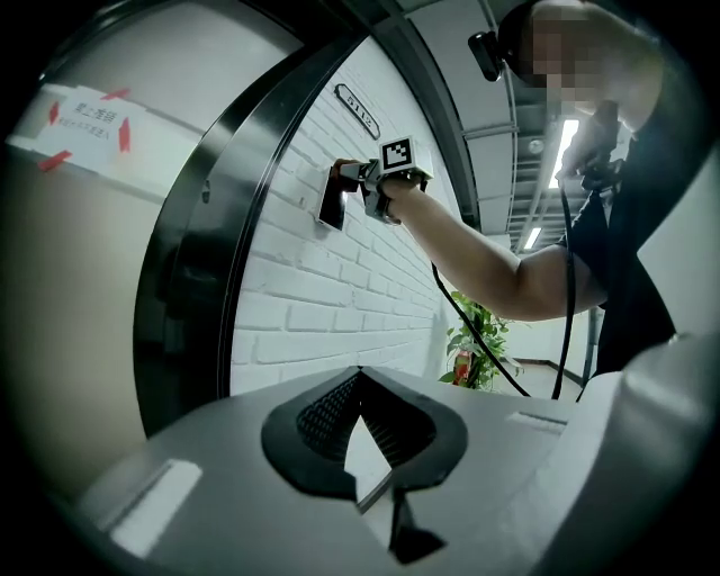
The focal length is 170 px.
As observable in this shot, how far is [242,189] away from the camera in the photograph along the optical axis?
0.206 meters

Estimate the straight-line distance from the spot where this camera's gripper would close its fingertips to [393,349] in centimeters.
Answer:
63.0

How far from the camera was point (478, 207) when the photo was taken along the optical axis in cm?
284.3

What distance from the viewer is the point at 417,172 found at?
26.2 cm

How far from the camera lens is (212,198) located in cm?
17.2

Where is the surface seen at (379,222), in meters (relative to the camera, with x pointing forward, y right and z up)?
(0.589, 0.068, 0.233)

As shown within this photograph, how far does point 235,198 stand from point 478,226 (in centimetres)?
472.0

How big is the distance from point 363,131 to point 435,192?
3.730 feet

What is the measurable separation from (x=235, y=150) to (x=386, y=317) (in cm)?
63.2

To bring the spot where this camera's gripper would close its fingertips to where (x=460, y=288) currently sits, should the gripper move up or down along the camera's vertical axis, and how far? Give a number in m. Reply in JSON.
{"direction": "up", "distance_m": 0.050}

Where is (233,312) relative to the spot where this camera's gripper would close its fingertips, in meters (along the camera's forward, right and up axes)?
(0.117, -0.206, 0.013)

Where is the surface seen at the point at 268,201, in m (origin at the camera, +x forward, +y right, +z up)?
(0.279, -0.175, 0.160)

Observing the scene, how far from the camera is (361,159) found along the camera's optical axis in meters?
0.501

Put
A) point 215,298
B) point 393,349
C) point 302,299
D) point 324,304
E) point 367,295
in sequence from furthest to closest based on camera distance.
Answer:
1. point 393,349
2. point 367,295
3. point 324,304
4. point 302,299
5. point 215,298

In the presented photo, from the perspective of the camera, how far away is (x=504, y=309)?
0.223 metres

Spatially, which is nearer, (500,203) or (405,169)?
(405,169)

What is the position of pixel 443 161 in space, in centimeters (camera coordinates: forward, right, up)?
(205.0, 123.9, 187.0)

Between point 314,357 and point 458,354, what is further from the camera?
point 458,354

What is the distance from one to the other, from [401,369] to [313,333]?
0.587 m

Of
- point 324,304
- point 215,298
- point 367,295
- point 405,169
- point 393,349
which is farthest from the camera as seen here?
point 393,349

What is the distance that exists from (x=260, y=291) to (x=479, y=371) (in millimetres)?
1592

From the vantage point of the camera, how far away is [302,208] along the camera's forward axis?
0.340m

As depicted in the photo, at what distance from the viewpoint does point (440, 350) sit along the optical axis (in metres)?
1.474

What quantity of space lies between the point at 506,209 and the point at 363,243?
376.8 centimetres

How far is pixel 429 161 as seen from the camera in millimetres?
263

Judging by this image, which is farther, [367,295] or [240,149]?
[367,295]

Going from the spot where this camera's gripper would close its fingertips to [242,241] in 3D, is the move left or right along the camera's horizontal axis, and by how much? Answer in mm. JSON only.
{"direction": "left", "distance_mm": 189}
